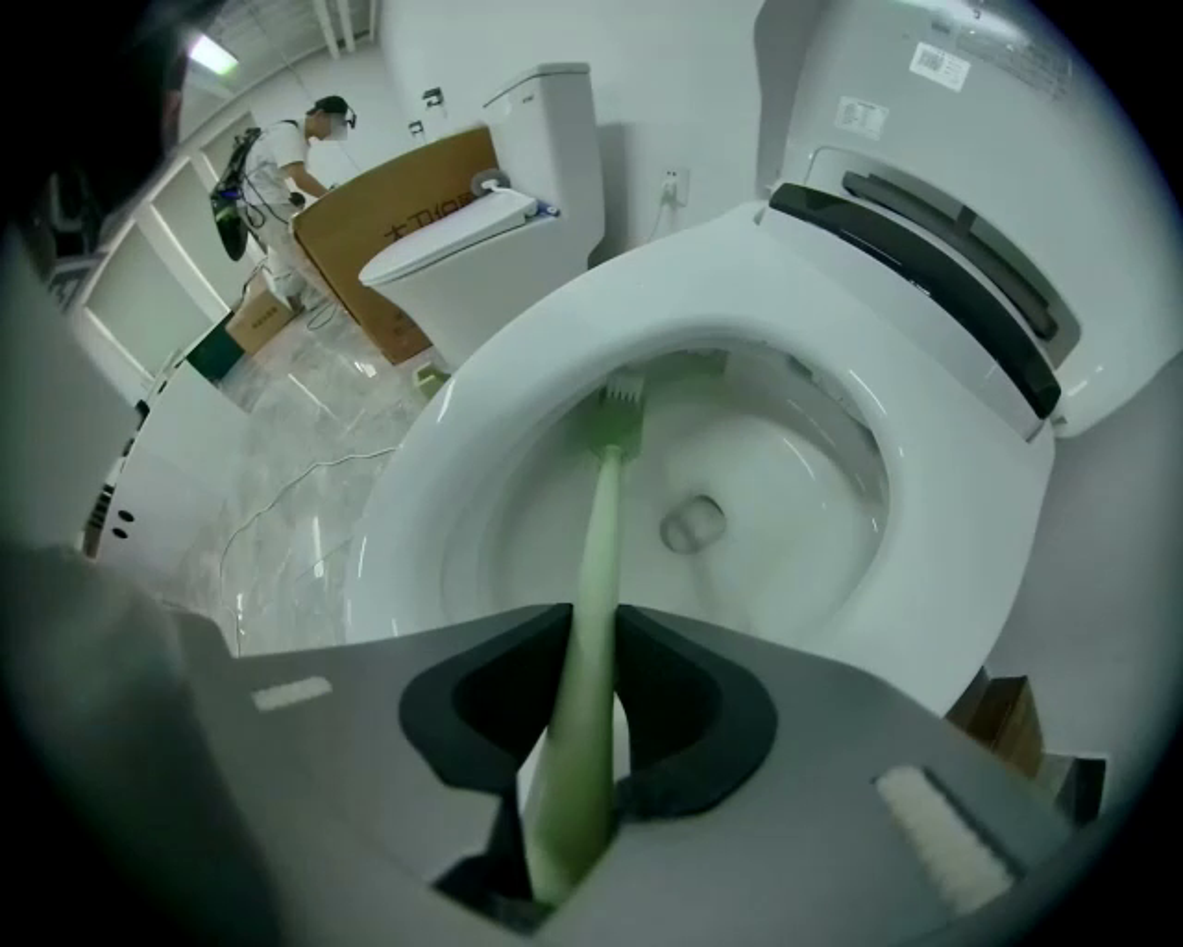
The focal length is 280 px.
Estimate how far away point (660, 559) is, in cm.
35.2
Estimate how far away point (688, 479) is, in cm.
37.0
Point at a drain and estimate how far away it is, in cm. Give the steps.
Location: (692, 526)
Edges: (676, 504), (707, 547)
Apparent size = sqrt((707 - 676)^2 + (547 - 504)^2) = 53 px
True size ≈ 7.5 cm
Depth = focal length * true size / apparent size = 280 * 7.5 / 53 = 39.6 cm
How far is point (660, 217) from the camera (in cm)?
49.2
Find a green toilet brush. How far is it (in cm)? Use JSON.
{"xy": [597, 553], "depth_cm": 12.4}
